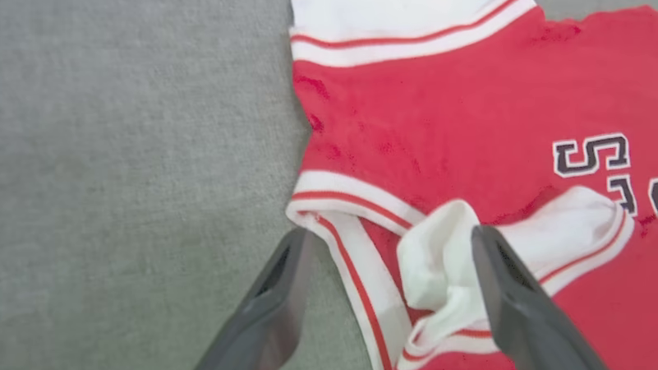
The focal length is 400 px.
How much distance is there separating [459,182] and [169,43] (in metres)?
0.161

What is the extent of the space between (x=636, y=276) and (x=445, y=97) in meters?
0.156

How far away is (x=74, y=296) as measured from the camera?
6.45 inches

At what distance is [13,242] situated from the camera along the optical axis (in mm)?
166

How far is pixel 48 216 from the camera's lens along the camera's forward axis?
0.562 feet

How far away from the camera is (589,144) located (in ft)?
0.773

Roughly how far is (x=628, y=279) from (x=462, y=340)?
4.89 inches

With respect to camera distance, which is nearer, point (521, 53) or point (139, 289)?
point (139, 289)

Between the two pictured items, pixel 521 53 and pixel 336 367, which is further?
pixel 521 53

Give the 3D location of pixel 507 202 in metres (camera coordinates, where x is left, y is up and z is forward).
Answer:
(-0.097, -0.010, 0.209)

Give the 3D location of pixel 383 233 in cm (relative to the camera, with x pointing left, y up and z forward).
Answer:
(-2.6, -2.3, 19.0)

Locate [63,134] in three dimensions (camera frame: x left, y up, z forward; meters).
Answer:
(0.109, 0.021, 0.183)

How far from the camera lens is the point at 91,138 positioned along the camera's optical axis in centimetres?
18.5

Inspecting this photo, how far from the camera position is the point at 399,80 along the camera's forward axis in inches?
8.59

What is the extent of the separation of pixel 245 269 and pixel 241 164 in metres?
0.048

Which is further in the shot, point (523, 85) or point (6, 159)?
point (523, 85)

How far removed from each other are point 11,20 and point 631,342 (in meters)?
0.351

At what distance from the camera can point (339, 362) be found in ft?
0.568

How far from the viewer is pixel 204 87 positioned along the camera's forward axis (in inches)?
7.98

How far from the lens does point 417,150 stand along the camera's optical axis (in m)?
0.206

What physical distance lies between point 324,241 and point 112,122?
105 millimetres
